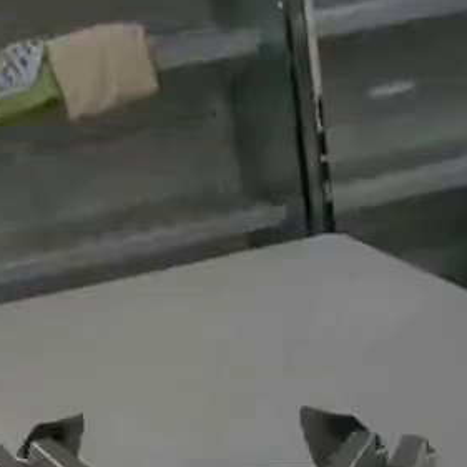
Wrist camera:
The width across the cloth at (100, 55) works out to 18.3 centimetres.
